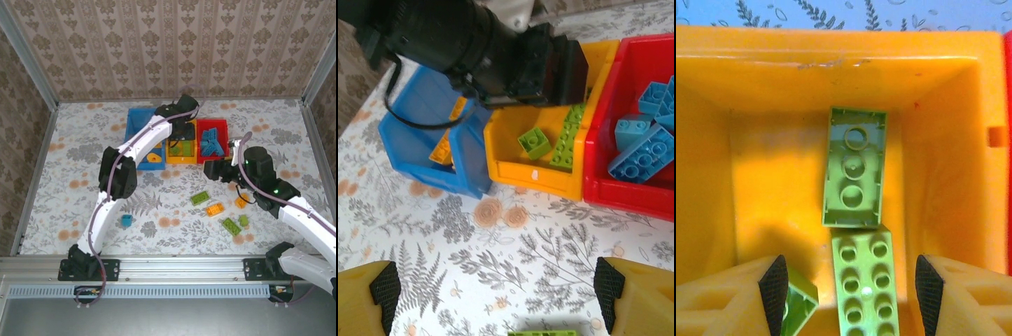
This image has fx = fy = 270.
[request] What distance separates the blue legos at (648,158) from the camera? A rough figure will do.
[reply] 271 mm
[request] Tell me the distance between the camera and the blue bin at (418,151). A rough figure will do.
[reply] 419 mm
[request] The surface at (598,288) — depth? A rough figure will do.
[reply] 93 mm
[request] What's farther from the viewpoint: the surface at (626,238) or the flowery worktop at (498,252)?
[reply] the flowery worktop at (498,252)
